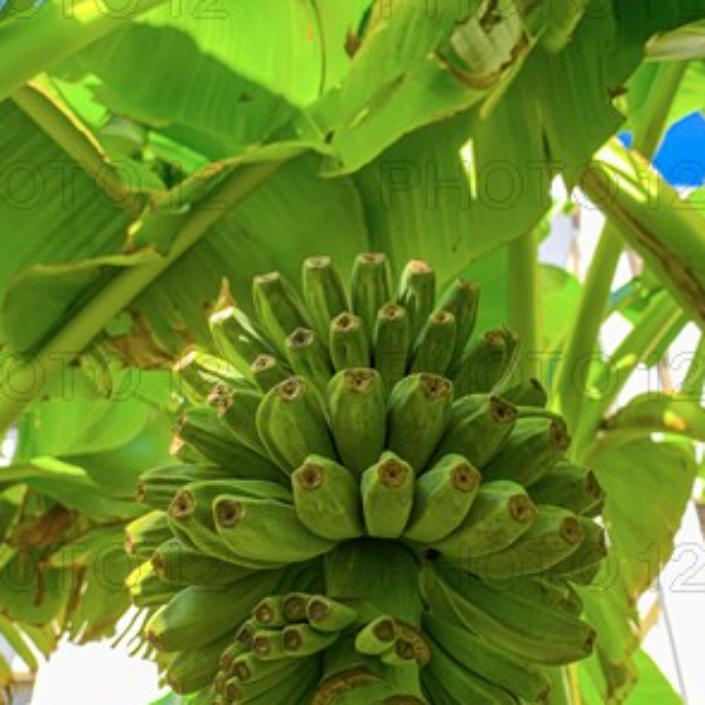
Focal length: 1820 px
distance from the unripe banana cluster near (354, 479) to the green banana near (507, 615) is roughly 14 cm
